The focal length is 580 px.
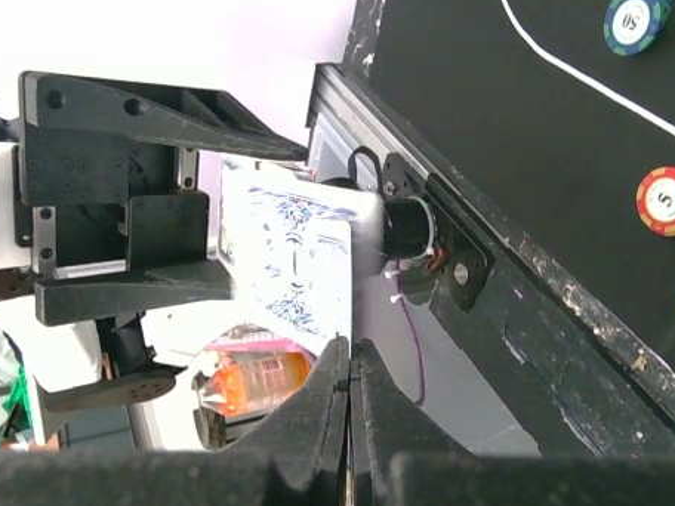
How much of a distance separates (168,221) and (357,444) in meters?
0.248

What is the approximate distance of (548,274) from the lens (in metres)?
0.471

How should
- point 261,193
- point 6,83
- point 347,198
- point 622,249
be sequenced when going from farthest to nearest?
1. point 6,83
2. point 622,249
3. point 261,193
4. point 347,198

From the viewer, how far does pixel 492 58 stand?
496 mm

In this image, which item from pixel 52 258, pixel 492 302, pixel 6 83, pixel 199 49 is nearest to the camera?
pixel 52 258

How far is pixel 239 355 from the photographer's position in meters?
0.931

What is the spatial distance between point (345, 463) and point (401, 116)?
0.589 metres

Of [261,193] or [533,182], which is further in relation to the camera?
[533,182]

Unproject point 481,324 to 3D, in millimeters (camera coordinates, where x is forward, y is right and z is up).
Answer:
(551, 139, -69)

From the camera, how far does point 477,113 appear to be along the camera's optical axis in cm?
52.0

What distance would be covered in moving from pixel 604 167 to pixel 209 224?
10.84 inches

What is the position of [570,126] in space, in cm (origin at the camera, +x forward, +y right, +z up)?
(42.8, 17.4, 9.4)

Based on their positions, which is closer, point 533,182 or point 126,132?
point 126,132

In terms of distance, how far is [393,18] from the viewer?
0.628m

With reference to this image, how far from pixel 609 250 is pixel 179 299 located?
0.299 metres

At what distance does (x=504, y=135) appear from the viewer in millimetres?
494

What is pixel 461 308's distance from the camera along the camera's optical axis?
57.6cm

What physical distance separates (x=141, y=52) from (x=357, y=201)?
597 mm

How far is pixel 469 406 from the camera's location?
58.4 cm

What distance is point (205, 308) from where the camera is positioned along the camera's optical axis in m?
0.566

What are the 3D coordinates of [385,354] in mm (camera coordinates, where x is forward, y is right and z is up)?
(732, 61, -129)

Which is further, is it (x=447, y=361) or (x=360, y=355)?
(x=447, y=361)

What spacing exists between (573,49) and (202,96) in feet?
0.896
